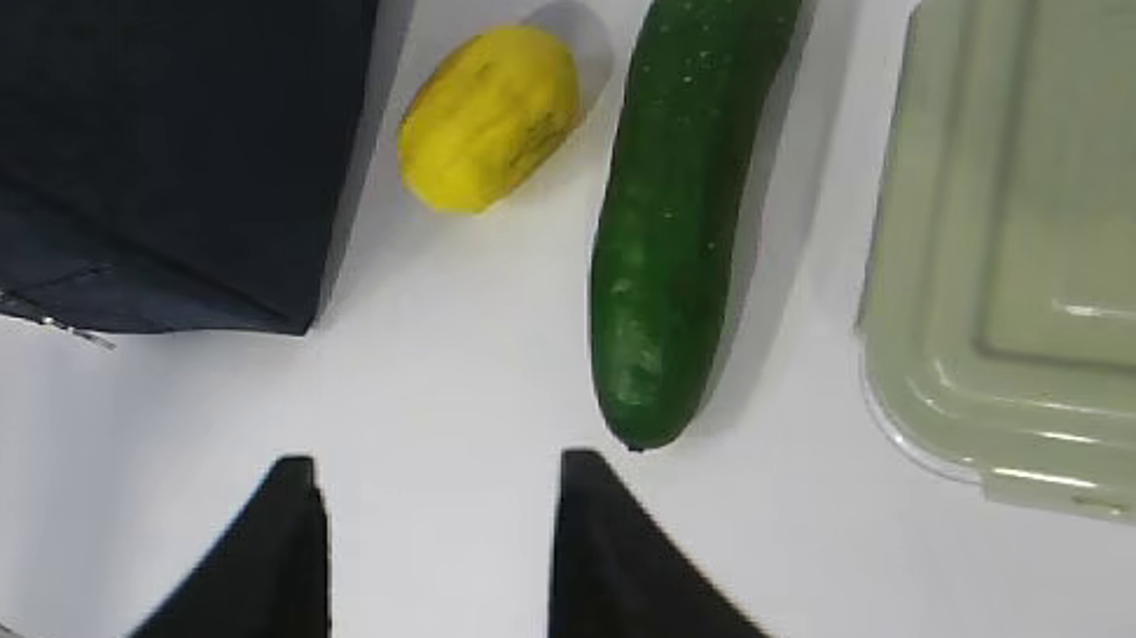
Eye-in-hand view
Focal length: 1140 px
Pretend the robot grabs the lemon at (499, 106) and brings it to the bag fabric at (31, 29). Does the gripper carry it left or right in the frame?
Left.
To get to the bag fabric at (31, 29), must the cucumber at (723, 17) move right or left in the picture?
Left.
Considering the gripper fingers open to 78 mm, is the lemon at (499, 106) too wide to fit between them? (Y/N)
N.
